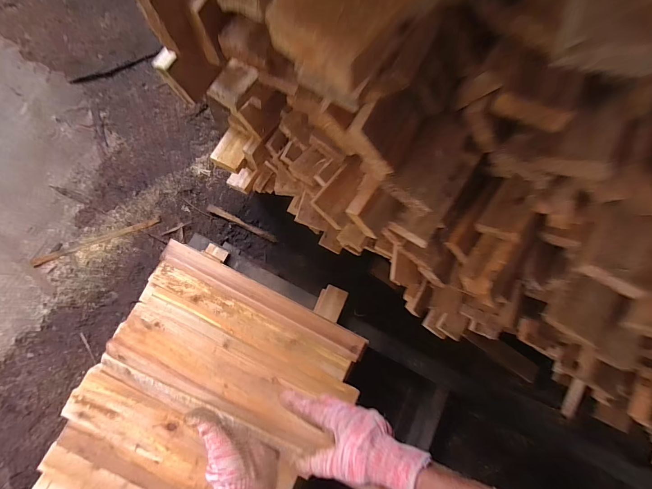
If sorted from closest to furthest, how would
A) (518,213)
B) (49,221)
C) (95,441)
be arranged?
(518,213), (95,441), (49,221)

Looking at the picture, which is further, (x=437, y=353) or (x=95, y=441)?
(x=437, y=353)

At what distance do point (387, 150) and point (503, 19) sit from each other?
124mm

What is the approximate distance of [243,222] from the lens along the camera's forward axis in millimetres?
956

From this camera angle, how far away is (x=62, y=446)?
2.184 ft

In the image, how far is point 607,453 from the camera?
91.2 cm

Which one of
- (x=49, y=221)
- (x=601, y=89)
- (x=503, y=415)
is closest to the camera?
(x=601, y=89)

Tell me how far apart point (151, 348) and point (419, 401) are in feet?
2.483

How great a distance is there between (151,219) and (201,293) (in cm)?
31.7

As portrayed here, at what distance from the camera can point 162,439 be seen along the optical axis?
0.688 meters

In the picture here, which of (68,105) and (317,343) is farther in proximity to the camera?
(68,105)

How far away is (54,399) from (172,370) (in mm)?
667

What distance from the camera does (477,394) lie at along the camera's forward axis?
3.383 ft

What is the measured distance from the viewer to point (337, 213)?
0.418 meters

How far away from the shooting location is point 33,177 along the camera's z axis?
875mm

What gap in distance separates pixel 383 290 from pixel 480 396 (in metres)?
0.473

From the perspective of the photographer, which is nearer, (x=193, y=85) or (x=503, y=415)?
(x=193, y=85)

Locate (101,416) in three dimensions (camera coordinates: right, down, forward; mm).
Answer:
(-464, 354, 686)

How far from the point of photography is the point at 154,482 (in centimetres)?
67.8

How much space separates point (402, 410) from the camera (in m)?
0.920

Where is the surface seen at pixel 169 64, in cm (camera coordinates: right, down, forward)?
(-15.3, -17.5, 32.4)

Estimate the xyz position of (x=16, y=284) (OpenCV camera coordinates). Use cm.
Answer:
(-77.9, 10.0, 83.4)

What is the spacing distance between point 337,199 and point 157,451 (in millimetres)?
661
